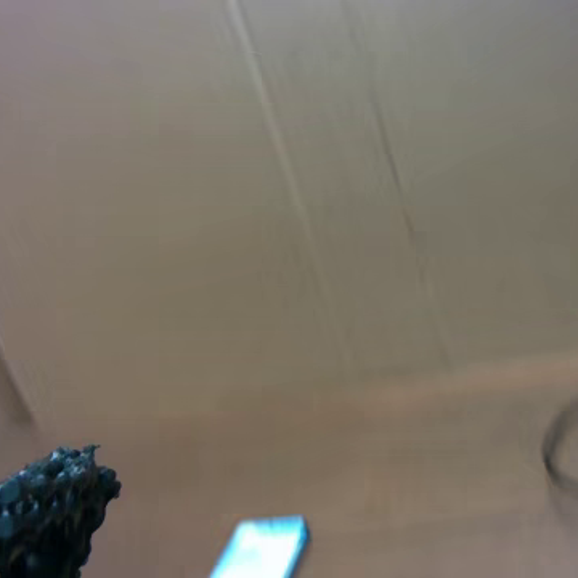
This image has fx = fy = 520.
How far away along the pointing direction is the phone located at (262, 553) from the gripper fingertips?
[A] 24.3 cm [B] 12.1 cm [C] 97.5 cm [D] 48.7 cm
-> A
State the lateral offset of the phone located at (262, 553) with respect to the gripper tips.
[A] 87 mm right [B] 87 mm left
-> B
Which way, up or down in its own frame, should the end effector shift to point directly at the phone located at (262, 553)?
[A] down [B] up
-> A
